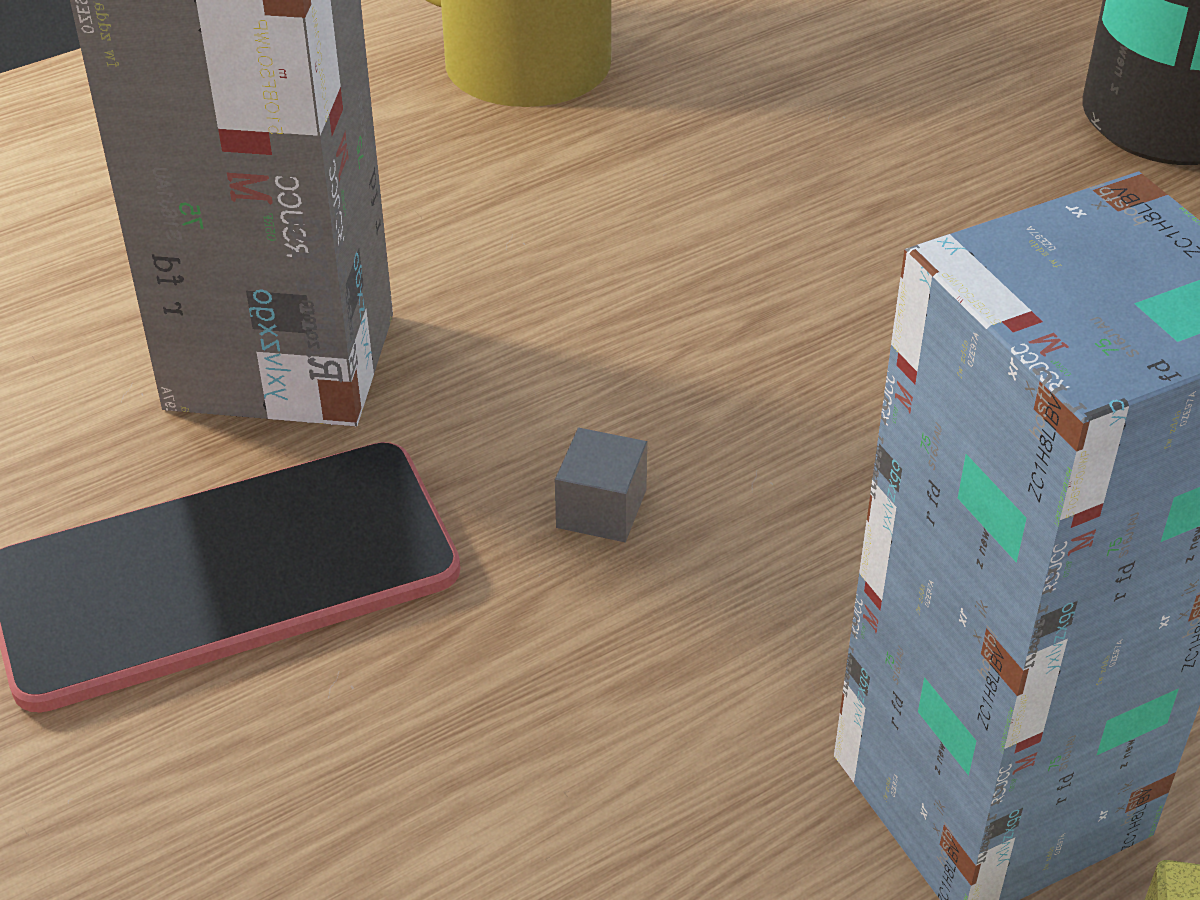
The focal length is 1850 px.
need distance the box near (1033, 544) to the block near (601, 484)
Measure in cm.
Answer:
22.5
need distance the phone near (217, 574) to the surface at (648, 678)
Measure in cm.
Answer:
15.0
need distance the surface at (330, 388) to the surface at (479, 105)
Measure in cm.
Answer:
22.1
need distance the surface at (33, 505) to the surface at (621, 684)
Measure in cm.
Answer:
22.5
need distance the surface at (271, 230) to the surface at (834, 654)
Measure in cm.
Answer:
23.7
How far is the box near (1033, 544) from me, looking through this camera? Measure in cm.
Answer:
43.0
